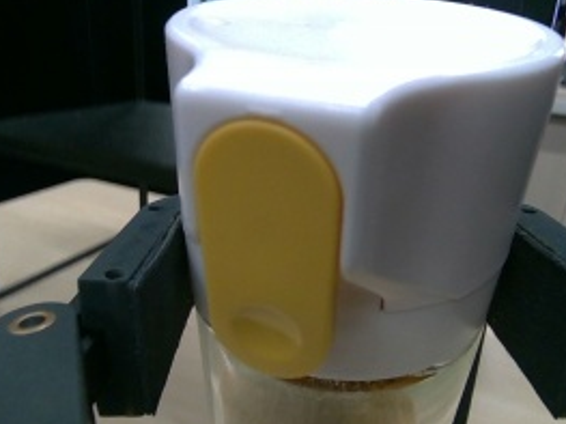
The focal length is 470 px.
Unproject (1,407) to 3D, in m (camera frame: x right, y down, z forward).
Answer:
(-0.033, 0.023, 0.055)

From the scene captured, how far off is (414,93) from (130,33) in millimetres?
1608

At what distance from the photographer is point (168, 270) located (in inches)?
3.29

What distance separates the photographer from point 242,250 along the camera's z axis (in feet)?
0.214

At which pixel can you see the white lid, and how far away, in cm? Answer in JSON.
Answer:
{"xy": [375, 130], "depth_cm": 5.2}

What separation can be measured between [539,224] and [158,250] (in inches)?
2.75

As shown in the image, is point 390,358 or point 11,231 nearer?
point 390,358

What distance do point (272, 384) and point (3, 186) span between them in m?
1.472

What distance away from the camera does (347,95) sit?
0.053 m

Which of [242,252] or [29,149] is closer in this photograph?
[242,252]

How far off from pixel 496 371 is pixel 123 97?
1.465 meters

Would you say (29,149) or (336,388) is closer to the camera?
(336,388)

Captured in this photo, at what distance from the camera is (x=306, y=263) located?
6.3cm

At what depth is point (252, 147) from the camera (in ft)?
0.186

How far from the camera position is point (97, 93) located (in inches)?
57.59

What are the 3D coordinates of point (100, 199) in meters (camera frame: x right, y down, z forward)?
(-0.224, -0.016, 0.578)

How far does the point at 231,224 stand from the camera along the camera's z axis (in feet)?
0.209

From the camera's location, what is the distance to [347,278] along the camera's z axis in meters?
0.064
